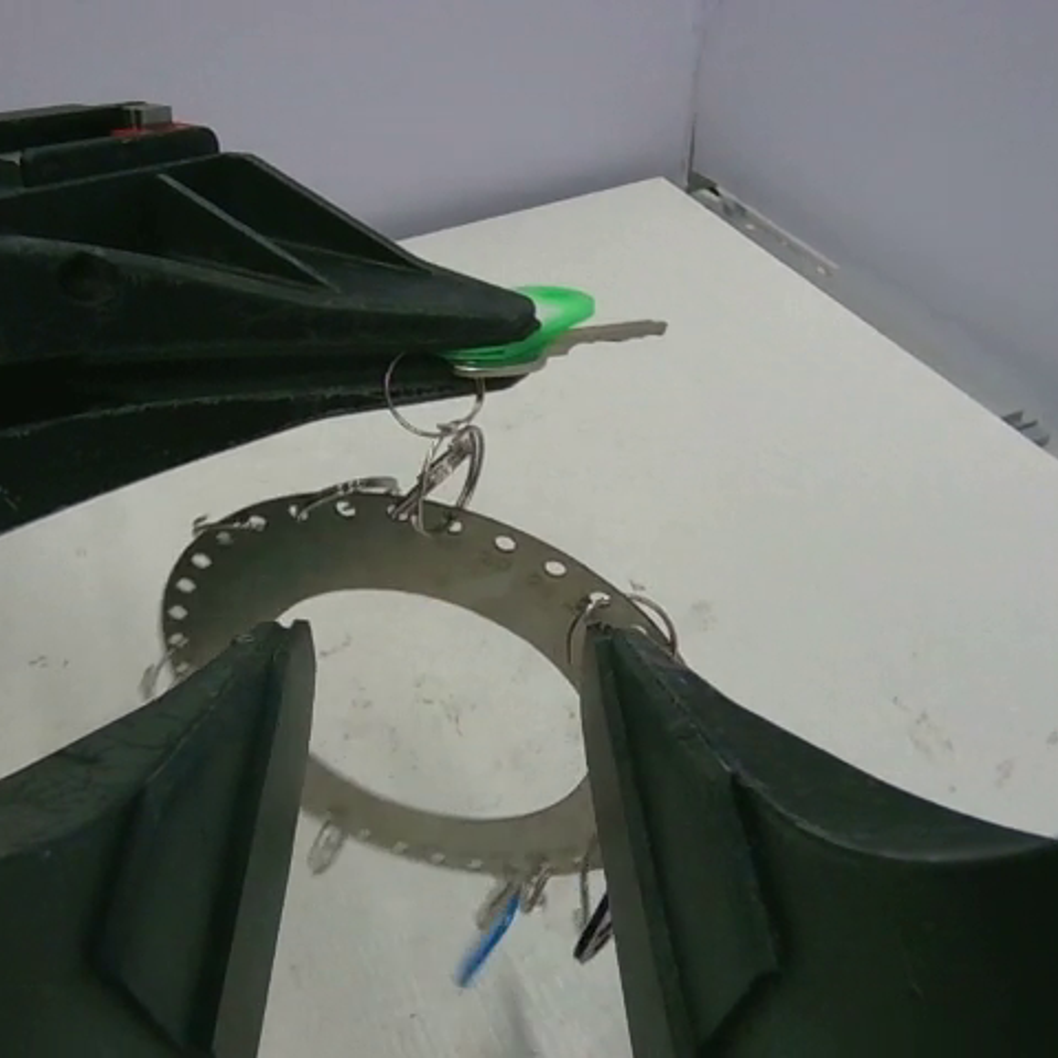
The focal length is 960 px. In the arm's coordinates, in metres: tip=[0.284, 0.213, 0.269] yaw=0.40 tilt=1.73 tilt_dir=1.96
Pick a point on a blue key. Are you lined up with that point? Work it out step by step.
Blue key: at (486, 951)
Where the gripper would land if it went straight down: below the picture
Gap right in the picture: about 0.000 m
Gap up in the picture: about 0.075 m
Picture right, in the arm's axes = (cos(yaw), sin(yaw)) = (cos(0.40), sin(0.40)) = (0.921, 0.389)
Picture up, in the arm's axes = (-sin(yaw), cos(yaw)) = (-0.389, 0.921)
Move = gap right * picture right + gap up * picture up = 0.000 * (0.921, 0.389) + 0.075 * (-0.389, 0.921) = (-0.029, 0.069) m
Goal = tip + move = (0.284, 0.213) + (-0.029, 0.069) = (0.255, 0.282) m
Distance to move = sqrt((-0.029)^2 + 0.069^2) = 0.075 m
Lined up (within 0.02 m)? 0.075 >= 0.02, so no
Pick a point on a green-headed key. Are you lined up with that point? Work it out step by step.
Green-headed key: at (567, 309)
Where the gripper would land if it went straight down: below the picture
Gap right in the picture: about 0.025 m
Gap up in the picture: about 0.074 m
Picture right, in the arm's axes = (cos(yaw), sin(yaw)) = (cos(0.40), sin(0.40)) = (0.921, 0.389)
Picture up, in the arm's axes = (-sin(yaw), cos(yaw)) = (-0.389, 0.921)
Move = gap right * picture right + gap up * picture up = 0.025 * (0.921, 0.389) + 0.074 * (-0.389, 0.921) = (-0.006, 0.078) m
Goal = tip + move = (0.284, 0.213) + (-0.006, 0.078) = (0.278, 0.291) m
Distance to move = sqrt((-0.006)^2 + 0.078^2) = 0.078 m
Lined up (within 0.02 m)? 0.078 >= 0.02, so no
